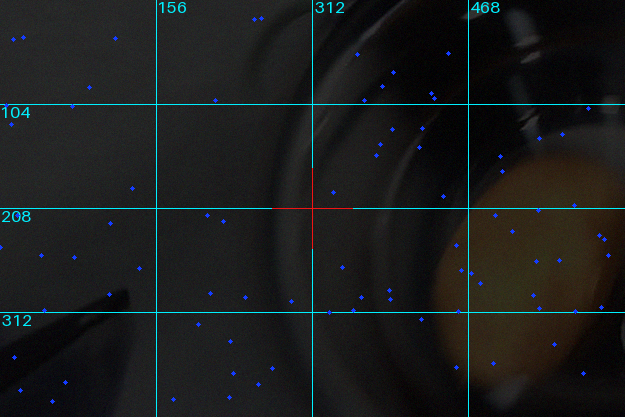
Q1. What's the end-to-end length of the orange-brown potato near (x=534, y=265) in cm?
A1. About 9.7 centimetres

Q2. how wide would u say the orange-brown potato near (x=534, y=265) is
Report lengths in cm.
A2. About 6.1 centimetres

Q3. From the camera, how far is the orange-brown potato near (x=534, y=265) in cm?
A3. About 24.9 centimetres

